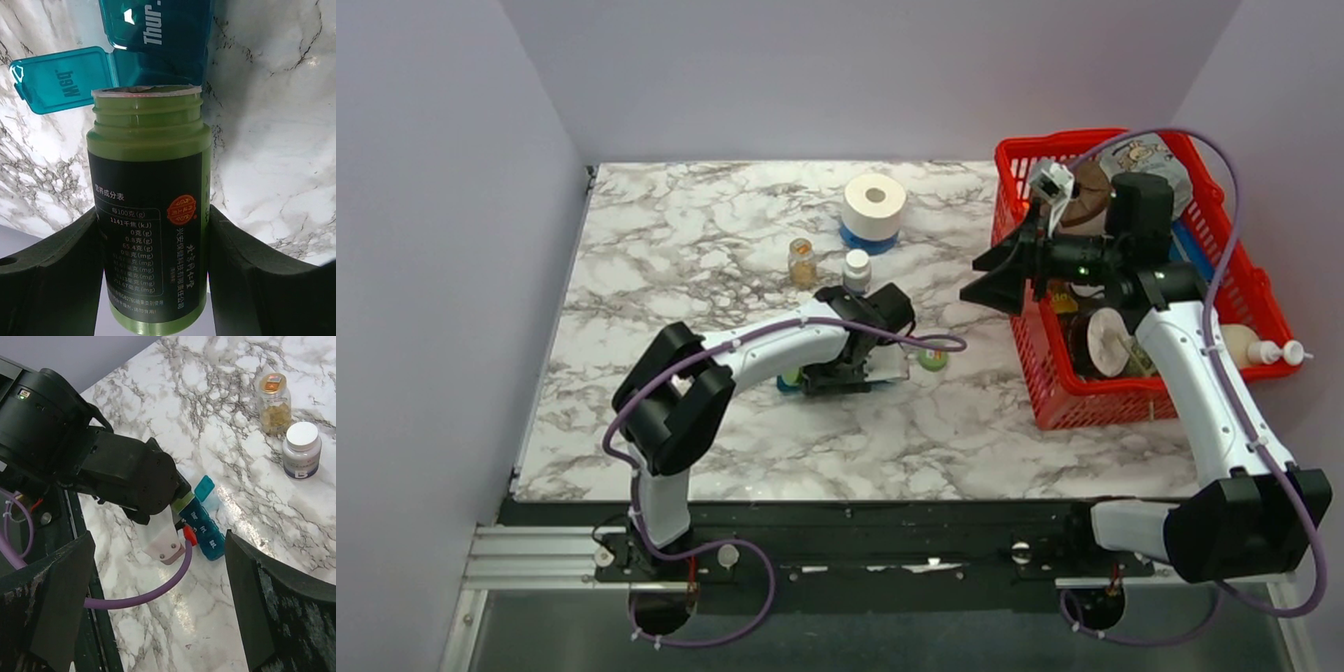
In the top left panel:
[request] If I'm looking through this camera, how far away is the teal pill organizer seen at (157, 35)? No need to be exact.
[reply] around 10cm
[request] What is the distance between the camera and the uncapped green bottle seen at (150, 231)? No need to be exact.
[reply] around 10cm
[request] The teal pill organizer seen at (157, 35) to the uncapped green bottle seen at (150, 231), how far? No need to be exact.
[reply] around 7cm
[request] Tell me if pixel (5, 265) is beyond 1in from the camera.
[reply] yes
